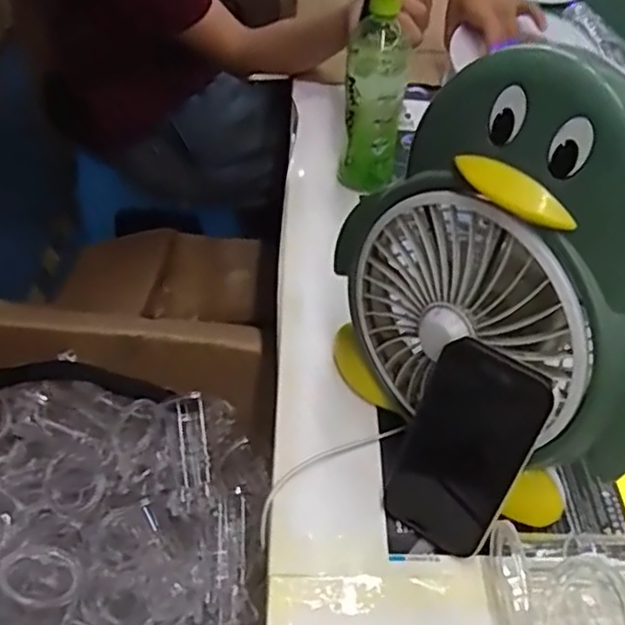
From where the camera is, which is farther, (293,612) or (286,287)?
(286,287)

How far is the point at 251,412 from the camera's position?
78.3 centimetres

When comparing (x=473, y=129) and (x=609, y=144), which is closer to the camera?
(x=609, y=144)

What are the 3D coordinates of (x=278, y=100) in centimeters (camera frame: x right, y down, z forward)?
(-5.6, -34.8, 110.7)

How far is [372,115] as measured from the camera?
69.6cm

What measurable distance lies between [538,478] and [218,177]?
85.4 centimetres

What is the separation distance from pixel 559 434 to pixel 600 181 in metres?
0.159

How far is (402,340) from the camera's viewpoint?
18.91 inches

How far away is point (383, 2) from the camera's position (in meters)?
0.634

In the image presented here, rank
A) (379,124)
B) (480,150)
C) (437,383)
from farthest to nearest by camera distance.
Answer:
(379,124) > (437,383) > (480,150)

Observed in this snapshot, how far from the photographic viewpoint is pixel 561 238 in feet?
1.175

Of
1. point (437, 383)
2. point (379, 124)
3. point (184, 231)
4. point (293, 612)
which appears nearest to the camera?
point (293, 612)

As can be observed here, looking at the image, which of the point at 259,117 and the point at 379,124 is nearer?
the point at 379,124

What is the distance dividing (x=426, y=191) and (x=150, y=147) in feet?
2.945

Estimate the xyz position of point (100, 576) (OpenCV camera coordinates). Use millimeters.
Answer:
(-194, 242, 593)

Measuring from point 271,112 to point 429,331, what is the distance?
784 mm

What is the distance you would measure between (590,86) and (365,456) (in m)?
0.297

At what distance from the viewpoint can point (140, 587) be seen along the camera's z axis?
0.605 m

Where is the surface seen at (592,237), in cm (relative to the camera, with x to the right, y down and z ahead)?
(14.9, -4.0, 34.6)

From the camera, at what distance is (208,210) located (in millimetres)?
1243

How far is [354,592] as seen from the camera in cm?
42.9

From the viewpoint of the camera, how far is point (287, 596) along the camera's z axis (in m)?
0.426

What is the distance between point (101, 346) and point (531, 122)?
56.6 centimetres
